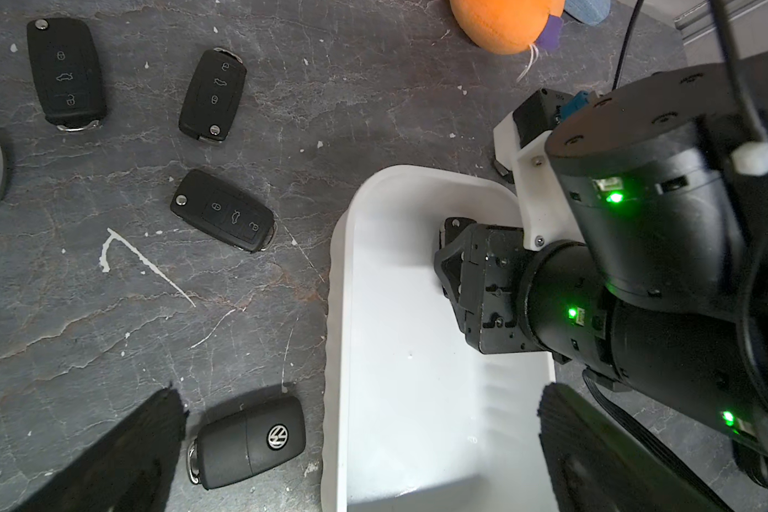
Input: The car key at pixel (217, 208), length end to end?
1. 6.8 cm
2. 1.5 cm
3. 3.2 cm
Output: 1
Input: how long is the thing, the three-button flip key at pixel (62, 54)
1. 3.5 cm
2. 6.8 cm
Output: 2
